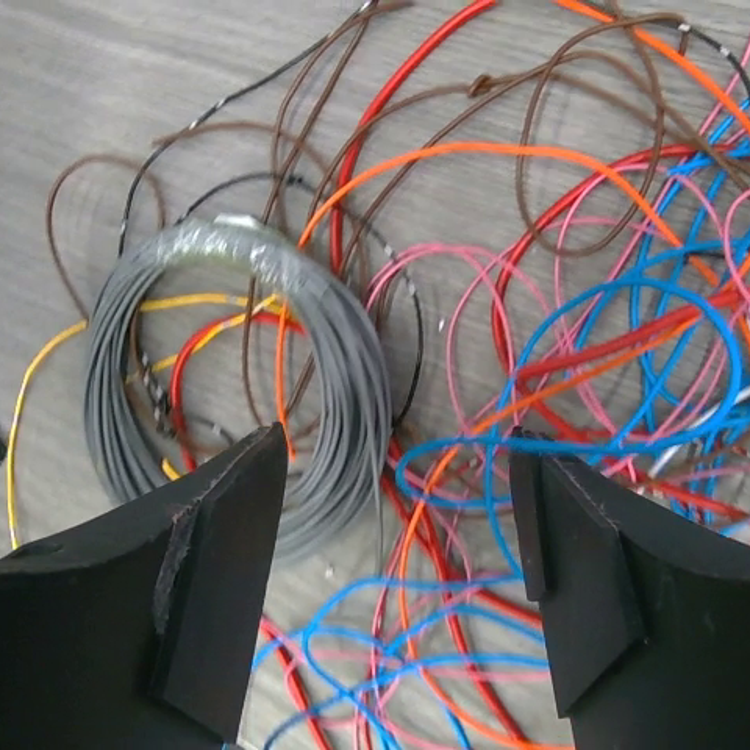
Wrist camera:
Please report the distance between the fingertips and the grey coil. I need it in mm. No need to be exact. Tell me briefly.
Around 50mm to the grey coil.
